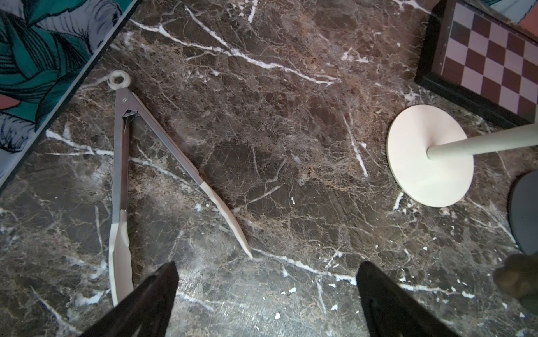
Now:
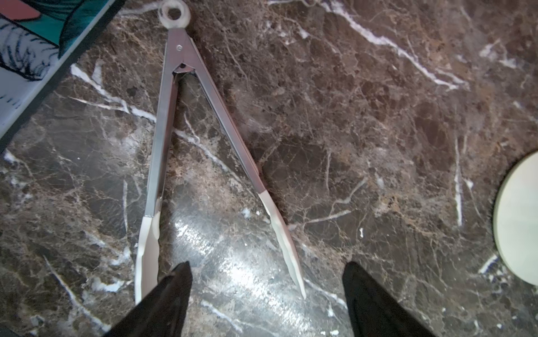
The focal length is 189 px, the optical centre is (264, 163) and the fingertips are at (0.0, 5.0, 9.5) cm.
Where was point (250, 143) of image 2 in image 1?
[191, 154]
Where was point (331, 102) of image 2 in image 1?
[245, 112]
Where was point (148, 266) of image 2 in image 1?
[120, 266]
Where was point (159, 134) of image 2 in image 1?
[117, 162]
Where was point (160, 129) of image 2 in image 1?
[118, 158]
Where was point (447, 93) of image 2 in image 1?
[327, 87]
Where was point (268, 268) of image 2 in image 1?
[224, 248]
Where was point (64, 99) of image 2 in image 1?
[42, 155]
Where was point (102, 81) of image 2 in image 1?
[71, 136]
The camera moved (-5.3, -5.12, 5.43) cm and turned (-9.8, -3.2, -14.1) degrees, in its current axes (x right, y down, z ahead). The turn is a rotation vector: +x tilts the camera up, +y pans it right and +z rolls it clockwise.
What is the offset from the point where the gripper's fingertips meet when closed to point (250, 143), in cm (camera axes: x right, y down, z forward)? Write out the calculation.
Match in image 1: (191, 154)
Lens distortion: small
Corrected for the turn = (191, 154) rotated by (9.8, 3.2, 14.1) degrees = (209, 105)
Disparity in x = 209 - 250 = -41 px
Pixels from centre = 209 - 264 = -55 px
Depth = (focal length * move right - pixels from centre * move ahead) / disparity = (189 * (-5.3) - (-55) * 5.43) / (-41) = (-1001.7 - (-298.65)) / (-41) = -703.05 / (-41) = 17.1 cm
Right of the camera = (x - centre x) * depth / focal length = (250 - 264) * 17.1 / 189 = -1.3 cm
Down from the camera = (y - centre y) * depth / focal length = (143 - 163) * 17.1 / 189 = -1.8 cm
From the fingertips = (right, down, depth) - fingertips = (-1.3, -1.8, 17.1) - (0.0, 5.0, 9.5) = (-1.3, -6.8, 7.6) cm
If I closed now, would that point be between the fingertips? no
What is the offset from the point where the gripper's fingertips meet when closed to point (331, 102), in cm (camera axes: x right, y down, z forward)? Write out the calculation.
Match in image 1: (245, 112)
Lens distortion: small
Corrected for the turn = (245, 112) rotated by (9.8, 3.2, 14.1) degrees = (273, 74)
Disparity in x = 273 - 331 = -58 px
Pixels from centre = 273 - 264 = 9 px
Depth = (focal length * move right - pixels from centre * move ahead) / disparity = (189 * (-5.3) - 9 * 5.43) / (-58) = (-1001.7 - 48.87) / (-58) = -1050.57 / (-58) = 18.1 cm
Right of the camera ≈ 6.4 cm
Down from the camera ≈ -5.4 cm
From the fingertips = (right, down, depth) - fingertips = (6.4, -5.4, 18.1) - (0.0, 5.0, 9.5) = (6.4, -10.4, 8.6) cm
If I closed now, would that point be between the fingertips? no
